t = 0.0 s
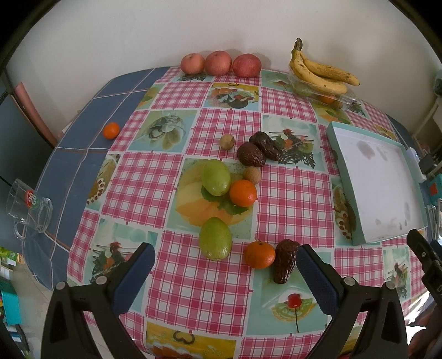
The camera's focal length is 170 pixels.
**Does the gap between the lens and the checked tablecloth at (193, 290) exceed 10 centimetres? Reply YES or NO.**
YES

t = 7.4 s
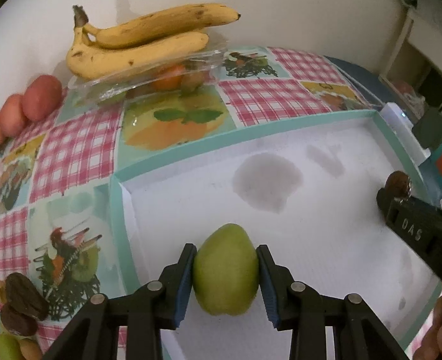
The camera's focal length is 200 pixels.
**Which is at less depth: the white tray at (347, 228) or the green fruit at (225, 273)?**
the green fruit

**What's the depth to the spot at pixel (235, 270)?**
8.9 centimetres

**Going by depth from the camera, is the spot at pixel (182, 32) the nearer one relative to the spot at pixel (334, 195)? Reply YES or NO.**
NO

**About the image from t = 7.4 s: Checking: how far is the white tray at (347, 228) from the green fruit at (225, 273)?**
11.7 centimetres

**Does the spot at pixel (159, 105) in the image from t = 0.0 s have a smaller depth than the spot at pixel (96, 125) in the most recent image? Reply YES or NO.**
NO

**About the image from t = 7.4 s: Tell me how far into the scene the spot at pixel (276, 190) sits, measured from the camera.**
15.1 centimetres

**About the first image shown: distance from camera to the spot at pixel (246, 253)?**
18.4 centimetres

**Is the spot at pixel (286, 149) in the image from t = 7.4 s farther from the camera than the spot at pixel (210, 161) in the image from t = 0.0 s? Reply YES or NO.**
NO

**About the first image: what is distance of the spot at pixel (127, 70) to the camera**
44.2 centimetres

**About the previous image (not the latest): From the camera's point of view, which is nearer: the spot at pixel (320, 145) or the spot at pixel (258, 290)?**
the spot at pixel (258, 290)

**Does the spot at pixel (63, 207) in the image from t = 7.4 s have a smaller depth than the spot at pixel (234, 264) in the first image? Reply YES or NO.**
YES

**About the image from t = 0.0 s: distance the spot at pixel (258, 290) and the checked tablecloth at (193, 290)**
8.0 centimetres

